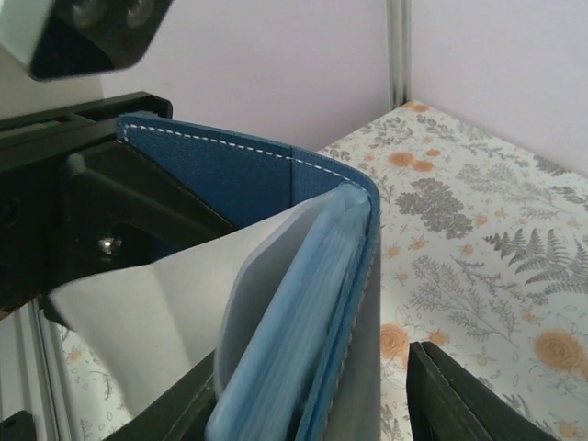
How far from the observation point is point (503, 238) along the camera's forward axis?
1.609 ft

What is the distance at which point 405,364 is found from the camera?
1.335 ft

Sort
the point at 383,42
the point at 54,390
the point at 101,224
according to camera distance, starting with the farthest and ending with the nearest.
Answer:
the point at 383,42 → the point at 54,390 → the point at 101,224

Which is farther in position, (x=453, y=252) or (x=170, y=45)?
(x=170, y=45)

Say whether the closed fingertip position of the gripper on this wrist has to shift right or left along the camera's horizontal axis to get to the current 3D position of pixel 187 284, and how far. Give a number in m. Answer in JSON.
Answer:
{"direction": "left", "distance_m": 0.037}

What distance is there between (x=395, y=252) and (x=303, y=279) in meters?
0.455

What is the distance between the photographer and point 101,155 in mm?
113

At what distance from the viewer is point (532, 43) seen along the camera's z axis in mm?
517

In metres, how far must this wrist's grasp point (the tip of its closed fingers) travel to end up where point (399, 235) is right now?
0.456

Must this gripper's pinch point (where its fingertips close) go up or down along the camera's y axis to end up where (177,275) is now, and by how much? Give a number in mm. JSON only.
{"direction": "up", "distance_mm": 20}

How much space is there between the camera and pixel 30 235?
11.2 cm

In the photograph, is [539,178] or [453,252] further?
[539,178]

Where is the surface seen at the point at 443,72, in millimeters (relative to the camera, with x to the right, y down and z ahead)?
(264, -262, 678)

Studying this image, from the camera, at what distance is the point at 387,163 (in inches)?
25.35

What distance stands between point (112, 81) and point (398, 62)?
0.495 meters

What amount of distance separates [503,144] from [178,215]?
0.639 meters

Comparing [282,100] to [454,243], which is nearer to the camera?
[454,243]

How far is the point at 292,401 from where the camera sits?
0.068 meters

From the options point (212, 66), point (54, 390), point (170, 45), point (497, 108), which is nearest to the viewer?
point (54, 390)

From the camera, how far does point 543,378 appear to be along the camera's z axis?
0.366 m

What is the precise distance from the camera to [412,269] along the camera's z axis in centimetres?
48.7

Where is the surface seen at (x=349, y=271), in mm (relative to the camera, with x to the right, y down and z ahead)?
(12, 11, 85)

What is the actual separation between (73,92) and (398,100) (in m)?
0.734

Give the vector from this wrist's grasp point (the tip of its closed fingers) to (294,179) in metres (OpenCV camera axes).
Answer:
(-0.009, -0.046, 0.019)

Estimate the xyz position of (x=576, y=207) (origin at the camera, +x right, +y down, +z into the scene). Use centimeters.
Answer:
(38.1, -1.8, 50.1)

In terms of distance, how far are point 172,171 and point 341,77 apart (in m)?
0.633

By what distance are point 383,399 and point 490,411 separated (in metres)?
0.365
